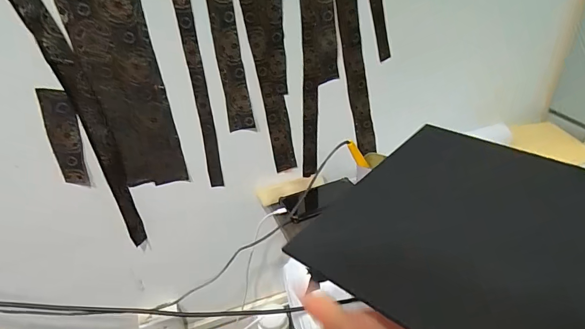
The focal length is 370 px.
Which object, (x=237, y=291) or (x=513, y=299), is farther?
(x=237, y=291)

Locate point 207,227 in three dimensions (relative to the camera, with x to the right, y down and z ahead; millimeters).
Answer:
(-180, 134, 785)

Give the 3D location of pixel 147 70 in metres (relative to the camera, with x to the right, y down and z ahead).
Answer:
(-0.243, -0.157, 0.622)

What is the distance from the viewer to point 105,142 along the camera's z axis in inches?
25.33

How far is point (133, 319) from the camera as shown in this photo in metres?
0.848

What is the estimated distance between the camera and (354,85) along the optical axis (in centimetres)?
75.0

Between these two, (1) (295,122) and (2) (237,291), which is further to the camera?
(2) (237,291)

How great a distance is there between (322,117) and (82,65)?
0.435 meters

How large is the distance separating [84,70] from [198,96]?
0.597 ft

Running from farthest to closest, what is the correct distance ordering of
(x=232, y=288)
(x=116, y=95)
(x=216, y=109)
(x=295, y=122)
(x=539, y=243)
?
(x=232, y=288) > (x=295, y=122) > (x=216, y=109) > (x=116, y=95) > (x=539, y=243)

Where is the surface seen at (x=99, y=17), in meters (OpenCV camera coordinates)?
(-0.291, -0.223, 0.561)

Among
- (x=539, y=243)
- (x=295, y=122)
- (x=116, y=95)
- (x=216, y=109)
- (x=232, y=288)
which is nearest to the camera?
(x=539, y=243)

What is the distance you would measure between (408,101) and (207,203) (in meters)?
0.549

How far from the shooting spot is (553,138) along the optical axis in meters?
0.889

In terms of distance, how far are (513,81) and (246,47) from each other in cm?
68.1

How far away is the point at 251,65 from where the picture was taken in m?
0.669

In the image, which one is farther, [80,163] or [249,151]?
[249,151]

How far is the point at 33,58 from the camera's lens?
1.860 ft

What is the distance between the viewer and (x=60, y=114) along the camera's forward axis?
60.1 cm

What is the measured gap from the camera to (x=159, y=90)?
2.095 ft

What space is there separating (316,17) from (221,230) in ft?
1.537

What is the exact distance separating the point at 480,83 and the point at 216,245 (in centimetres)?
74.3

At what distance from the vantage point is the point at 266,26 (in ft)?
2.138
